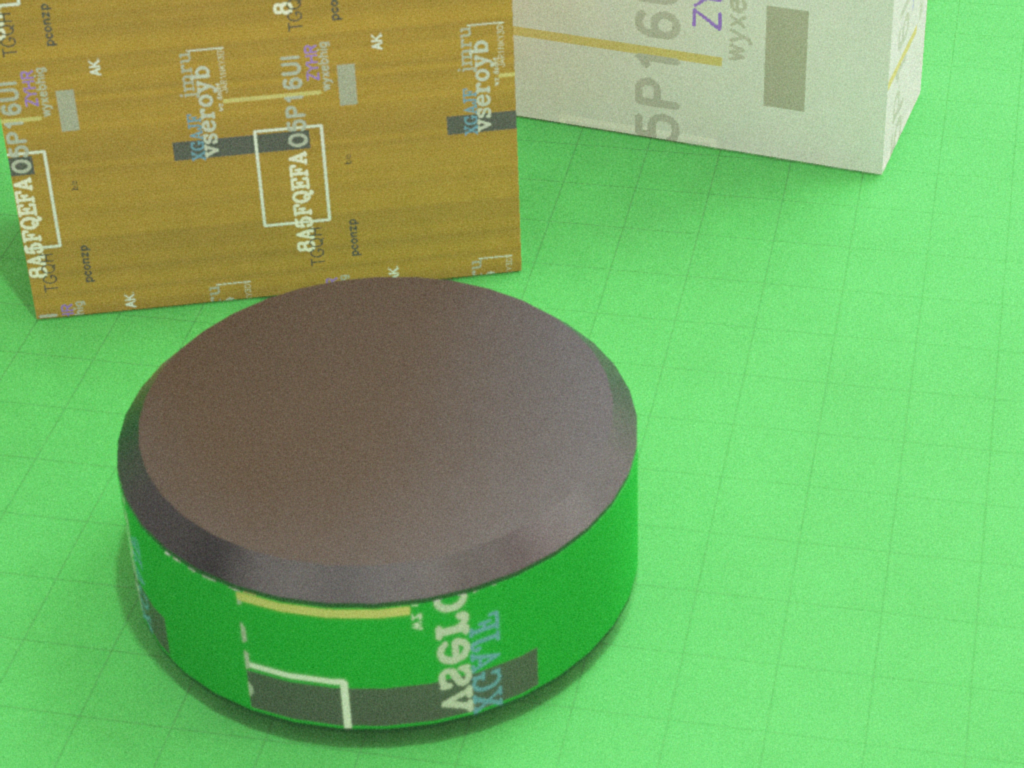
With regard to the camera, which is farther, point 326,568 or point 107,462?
point 107,462

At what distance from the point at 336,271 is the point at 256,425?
0.307ft

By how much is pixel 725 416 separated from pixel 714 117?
94 mm

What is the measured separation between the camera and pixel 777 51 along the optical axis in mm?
501

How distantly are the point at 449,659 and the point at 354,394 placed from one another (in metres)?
0.051

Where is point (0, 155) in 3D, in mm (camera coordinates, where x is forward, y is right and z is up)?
(529, -112, 50)

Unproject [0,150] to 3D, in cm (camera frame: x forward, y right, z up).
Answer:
(53.0, -11.2, 5.1)

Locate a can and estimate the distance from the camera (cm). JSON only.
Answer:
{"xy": [381, 503], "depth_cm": 37.3}

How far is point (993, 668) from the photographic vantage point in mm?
390

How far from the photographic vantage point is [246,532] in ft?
1.210

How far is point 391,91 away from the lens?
457 mm

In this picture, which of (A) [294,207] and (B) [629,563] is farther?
(A) [294,207]

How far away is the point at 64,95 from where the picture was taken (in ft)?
1.471

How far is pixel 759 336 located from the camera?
46.6cm

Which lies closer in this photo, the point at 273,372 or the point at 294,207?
the point at 273,372

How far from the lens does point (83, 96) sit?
0.449 meters

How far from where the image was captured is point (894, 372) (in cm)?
45.5

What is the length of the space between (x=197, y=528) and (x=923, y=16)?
228 millimetres
